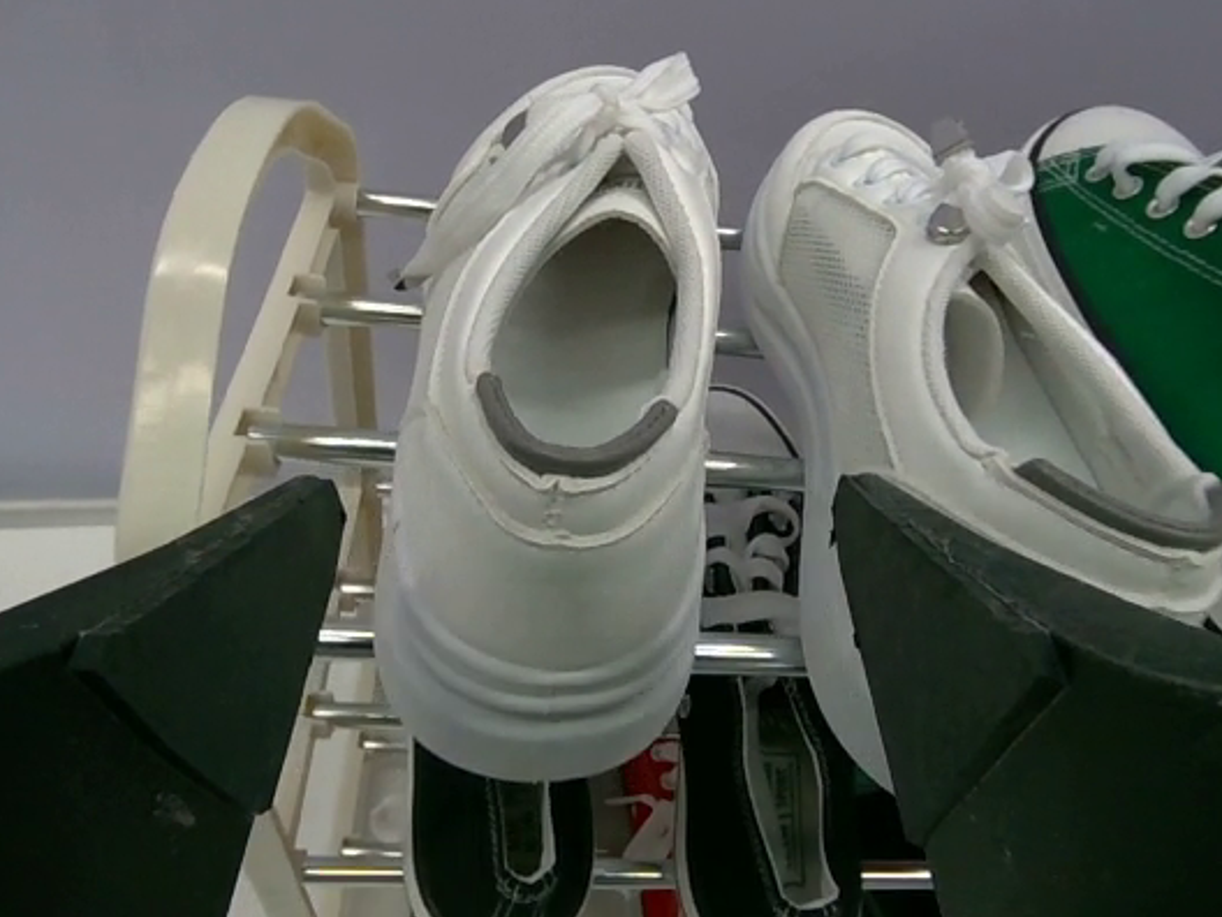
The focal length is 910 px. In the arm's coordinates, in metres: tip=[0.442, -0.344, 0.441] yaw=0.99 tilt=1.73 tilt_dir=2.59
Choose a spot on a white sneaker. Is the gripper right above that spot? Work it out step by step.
White sneaker: pixel (540, 566)
Where the gripper would land: (573, 552)
Error right in the picture ≈ -0.005 m
Error up in the picture ≈ 0.000 m
Picture right, in the arm's axes = (cos(yaw), sin(yaw)) = (cos(0.99), sin(0.99)) = (0.549, 0.836)
Picture up, in the arm's axes = (-sin(yaw), cos(yaw)) = (-0.836, 0.549)
Move = error right × picture right + error up × picture up = -0.005 × (0.549, 0.836) + 0.000 × (-0.836, 0.549) = (-0.003, -0.004) m
Goal = tip + move = (0.442, -0.344) + (-0.003, -0.004) = (0.439, -0.348) m
Length of the move = √((-0.003)² + (-0.004)²) = 0.005 m
Lined up (within 0.02 m)? 0.005 < 0.02, so yes
